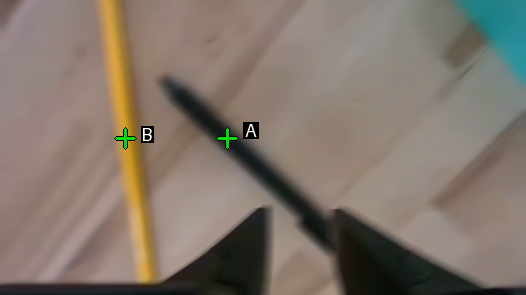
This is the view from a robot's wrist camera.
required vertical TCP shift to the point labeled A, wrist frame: up: 1.7 cm
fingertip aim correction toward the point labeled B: left: 8.5 cm, up: 1.7 cm
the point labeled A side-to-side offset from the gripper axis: left: 3.5 cm
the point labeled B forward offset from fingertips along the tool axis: 5.4 cm
